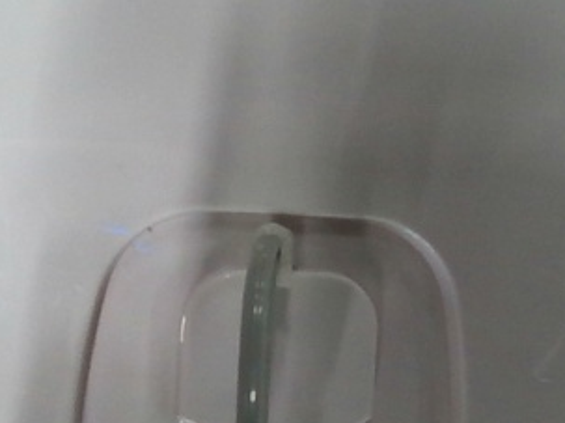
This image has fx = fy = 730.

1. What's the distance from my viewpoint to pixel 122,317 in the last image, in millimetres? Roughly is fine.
187 mm
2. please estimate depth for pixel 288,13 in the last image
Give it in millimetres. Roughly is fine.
188 mm
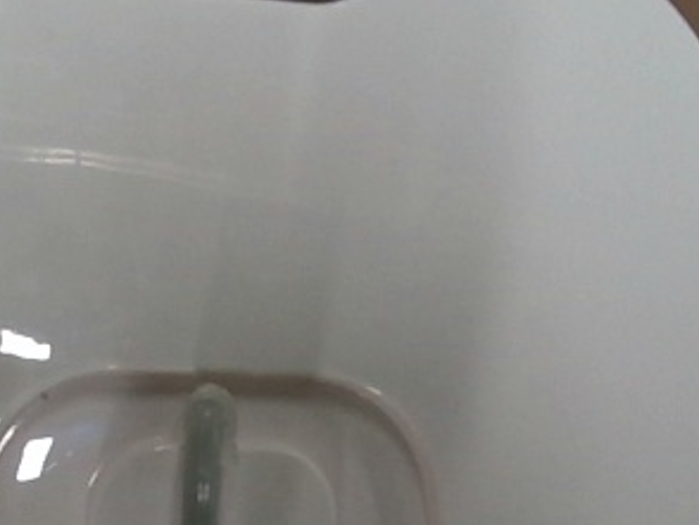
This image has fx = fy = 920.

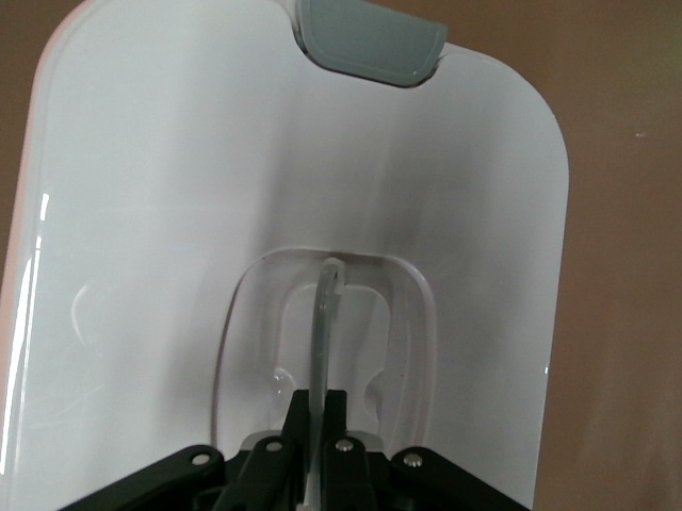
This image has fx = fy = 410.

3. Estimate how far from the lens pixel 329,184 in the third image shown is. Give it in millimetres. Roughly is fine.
187 mm
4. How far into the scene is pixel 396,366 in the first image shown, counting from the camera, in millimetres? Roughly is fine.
198 mm
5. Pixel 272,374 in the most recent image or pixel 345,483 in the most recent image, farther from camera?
pixel 272,374 in the most recent image
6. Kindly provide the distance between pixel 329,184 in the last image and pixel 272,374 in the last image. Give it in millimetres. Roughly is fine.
89 mm
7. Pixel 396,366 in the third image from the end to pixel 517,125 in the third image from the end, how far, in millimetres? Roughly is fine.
75 mm
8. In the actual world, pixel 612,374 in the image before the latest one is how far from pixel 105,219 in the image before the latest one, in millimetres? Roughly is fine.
113 mm
